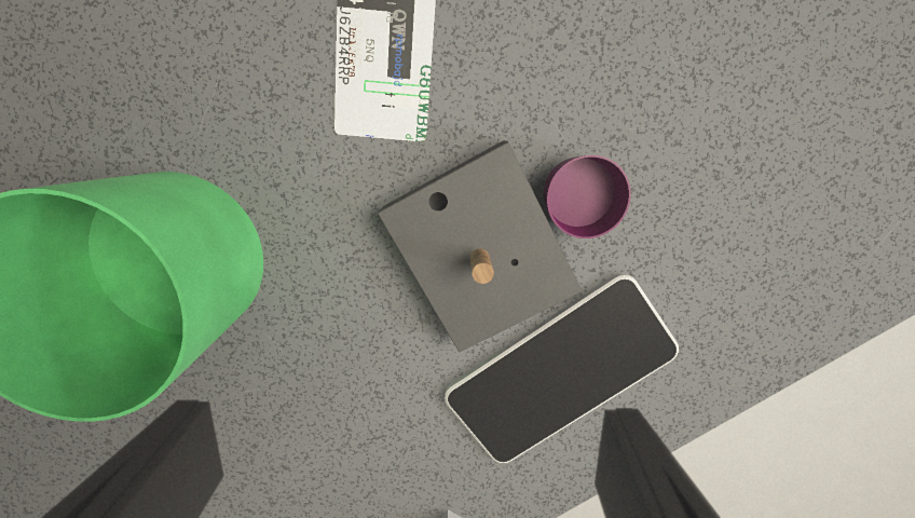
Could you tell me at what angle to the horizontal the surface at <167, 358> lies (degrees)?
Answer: Approx. 89°.
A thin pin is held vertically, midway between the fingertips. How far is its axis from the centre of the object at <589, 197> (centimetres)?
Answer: Approx. 8.7 cm.
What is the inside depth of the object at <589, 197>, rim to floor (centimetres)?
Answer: Approx. 2.0 cm.
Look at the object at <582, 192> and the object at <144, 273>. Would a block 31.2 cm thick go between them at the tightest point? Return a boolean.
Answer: False
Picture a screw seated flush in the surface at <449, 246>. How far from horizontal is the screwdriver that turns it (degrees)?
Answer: Approx. 90°.
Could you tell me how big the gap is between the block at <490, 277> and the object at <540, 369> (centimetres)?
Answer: Approx. 1.3 cm.
